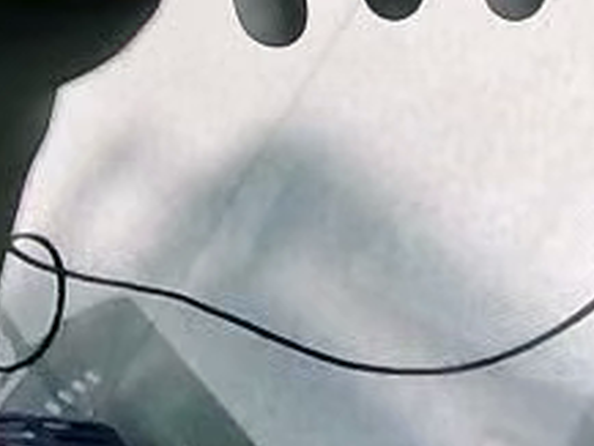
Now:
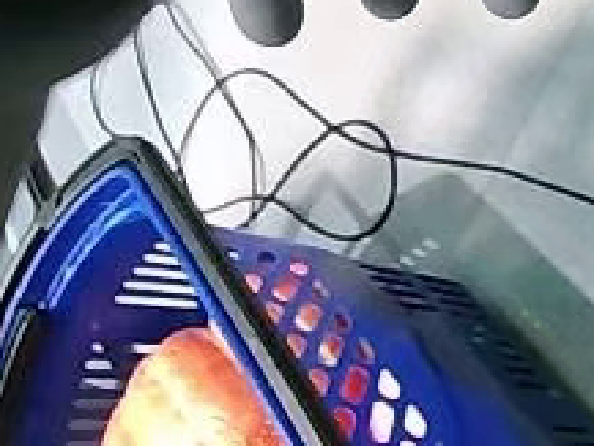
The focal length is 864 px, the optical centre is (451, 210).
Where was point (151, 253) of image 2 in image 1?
out of view
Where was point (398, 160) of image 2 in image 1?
[68, 280]
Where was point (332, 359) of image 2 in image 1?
out of view
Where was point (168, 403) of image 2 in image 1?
out of view
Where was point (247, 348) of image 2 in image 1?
out of view
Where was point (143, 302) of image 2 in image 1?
out of view
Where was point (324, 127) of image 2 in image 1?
out of view
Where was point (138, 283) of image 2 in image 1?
out of view
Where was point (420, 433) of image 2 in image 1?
out of view
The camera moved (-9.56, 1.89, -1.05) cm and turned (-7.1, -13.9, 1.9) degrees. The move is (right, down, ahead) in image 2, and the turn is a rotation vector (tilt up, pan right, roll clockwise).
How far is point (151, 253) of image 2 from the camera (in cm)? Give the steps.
Match in image 1: out of view, so can't triangulate
Estimated depth ≈ 58.0 cm
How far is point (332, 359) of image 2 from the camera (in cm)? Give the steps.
Match in image 1: out of view, so can't triangulate
Estimated depth ≈ 47.6 cm
